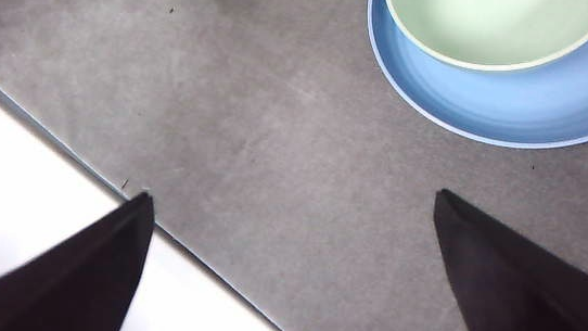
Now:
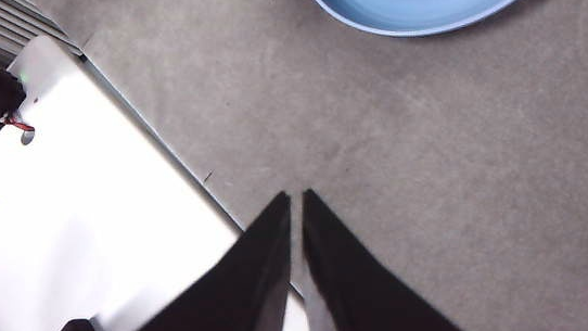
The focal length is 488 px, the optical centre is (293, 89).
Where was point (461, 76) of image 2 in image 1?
[342, 69]
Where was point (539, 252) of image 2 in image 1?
[411, 207]
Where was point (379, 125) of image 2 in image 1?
[277, 118]
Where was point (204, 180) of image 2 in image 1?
[121, 188]
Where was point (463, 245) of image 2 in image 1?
[353, 211]
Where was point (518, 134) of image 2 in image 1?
[388, 112]
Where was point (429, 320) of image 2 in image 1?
on the gripper
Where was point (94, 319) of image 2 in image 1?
out of view
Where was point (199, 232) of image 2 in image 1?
hidden
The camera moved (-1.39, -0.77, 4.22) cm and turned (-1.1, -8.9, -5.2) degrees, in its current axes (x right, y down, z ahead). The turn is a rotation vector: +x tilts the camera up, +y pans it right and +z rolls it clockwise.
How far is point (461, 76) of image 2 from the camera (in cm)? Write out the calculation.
Match in image 1: (342, 69)
Lens distortion: small
Without the rotation = (342, 69) rotated by (1.1, 8.9, 5.2) degrees = (423, 67)
Disparity in x = 423 - 461 = -38 px
Pixels from centre = 423 - 293 = 130 px
Depth = (focal length · move right - pixels from centre · move ahead) / disparity = (488 · (-1.39) - 130 · 4.22) / (-38) = (-678.32 - 548.6) / (-38) = -1226.92 / (-38) = 32.3 cm
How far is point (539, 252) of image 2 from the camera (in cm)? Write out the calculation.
Match in image 1: (411, 207)
Lens distortion: small
Without the rotation = (411, 207) rotated by (1.1, 8.9, 5.2) degrees = (483, 217)
Disparity in x = 483 - 539 = -56 px
Pixels from centre = 483 - 293 = 190 px
Depth = (focal length · move right - pixels from centre · move ahead) / disparity = (488 · (-1.39) - 190 · 4.22) / (-56) = (-678.32 - 801.8) / (-56) = -1480.12 / (-56) = 26.4 cm
